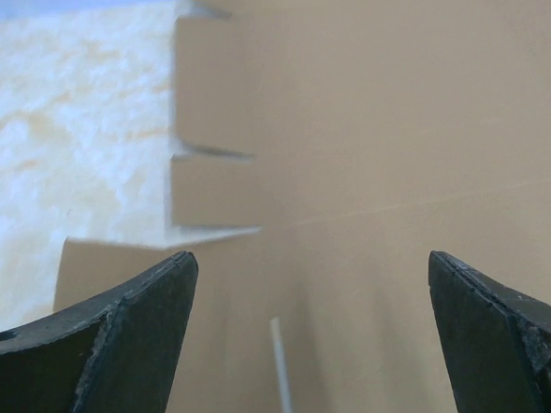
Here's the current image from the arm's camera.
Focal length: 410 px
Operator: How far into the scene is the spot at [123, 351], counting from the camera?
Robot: approximately 3.8 in
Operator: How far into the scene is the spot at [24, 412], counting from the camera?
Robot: approximately 2.6 in
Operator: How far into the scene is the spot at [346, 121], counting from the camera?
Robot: approximately 12.5 in
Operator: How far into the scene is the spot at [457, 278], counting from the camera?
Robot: approximately 4.6 in
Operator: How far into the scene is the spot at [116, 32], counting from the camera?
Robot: approximately 16.2 in
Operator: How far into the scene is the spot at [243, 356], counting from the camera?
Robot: approximately 9.2 in
